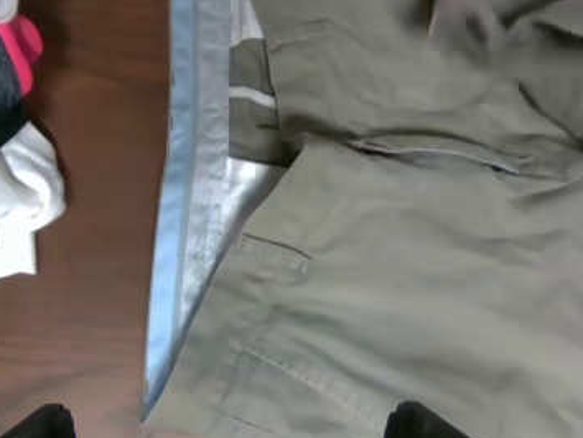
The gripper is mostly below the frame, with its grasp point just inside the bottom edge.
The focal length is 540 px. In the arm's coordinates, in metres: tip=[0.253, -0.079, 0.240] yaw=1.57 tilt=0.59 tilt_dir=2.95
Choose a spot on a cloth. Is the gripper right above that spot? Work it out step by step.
Cloth: pixel (486, 265)
Spot straight below the gripper: (181, 343)
Error right in the picture ≈ 0.211 m
Error up in the picture ≈ 0.054 m
Picture right, in the arm's axes = (cos(yaw), sin(yaw)) = (cos(1.57), sin(1.57)) = (0.001, 1.000)
Picture up, in the arm's axes = (-sin(yaw), cos(yaw)) = (-1.000, 0.001)
Move = error right * picture right + error up * picture up = 0.211 * (0.001, 1.000) + 0.054 * (-1.000, 0.001) = (-0.054, 0.211) m
Goal = tip + move = (0.253, -0.079) + (-0.054, 0.211) = (0.199, 0.132) m
Length of the move = sqrt((-0.054)^2 + 0.211^2) = 0.218 m
Lined up (within 0.02 m)? 0.218 >= 0.02, so no
